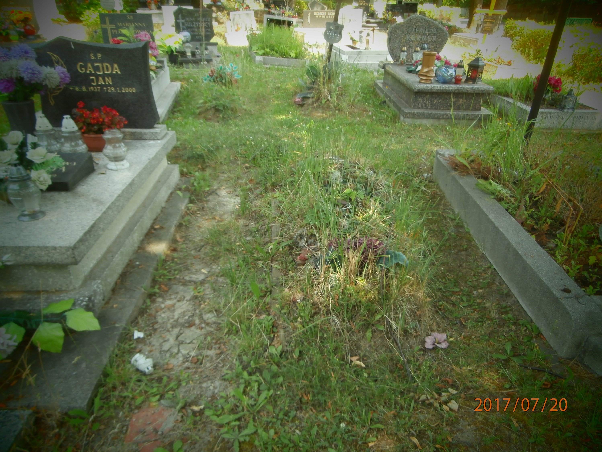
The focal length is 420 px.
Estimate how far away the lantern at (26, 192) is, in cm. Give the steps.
Opposite edges: (11, 165), (36, 219)
True size ≈ 27.0 cm
Size in the image = √((36 − 11)² + (219 − 165)²) = 60 px
Depth = focal length × true size / size in the image = 420 × 27.0 / 60 = 189.0 cm
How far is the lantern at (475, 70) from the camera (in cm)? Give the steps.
Opposite edges: (477, 57), (473, 83)
True size ≈ 30.3 cm
Size in the image = √((477 − 473)² + (83 − 57)²) = 26 px
Depth = focal length × true size / size in the image = 420 × 30.3 / 26 = 489.5 cm
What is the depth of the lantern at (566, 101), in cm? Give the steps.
Opposite edges: (572, 88), (566, 111)
True size ≈ 24.8 cm
Size in the image = √((572 − 566)² + (111 − 88)²) = 24 px
Depth = focal length × true size / size in the image = 420 × 24.8 / 24 = 434.0 cm
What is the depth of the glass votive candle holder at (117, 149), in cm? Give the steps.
Opposite edges: (110, 129), (118, 169)
True size ≈ 22.9 cm
Size in the image = √((118 − 110)² + (169 − 129)²) = 41 px
Depth = focal length × true size / size in the image = 420 × 22.9 / 41 = 234.6 cm
